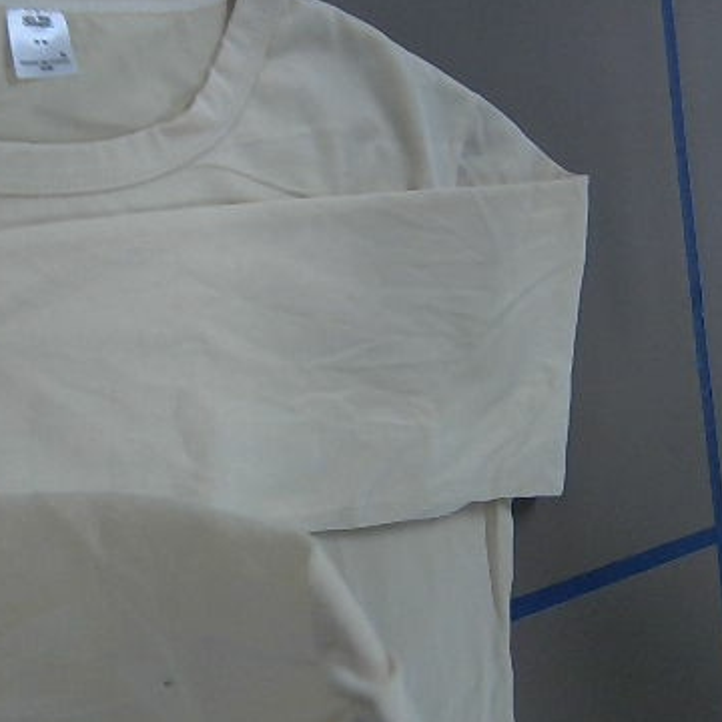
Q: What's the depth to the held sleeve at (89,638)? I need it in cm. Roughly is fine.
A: 23 centimetres
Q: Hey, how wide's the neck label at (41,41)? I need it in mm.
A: 20 millimetres
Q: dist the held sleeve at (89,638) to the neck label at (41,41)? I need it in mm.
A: 201 millimetres
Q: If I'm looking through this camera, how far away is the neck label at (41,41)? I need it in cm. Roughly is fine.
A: 32 centimetres
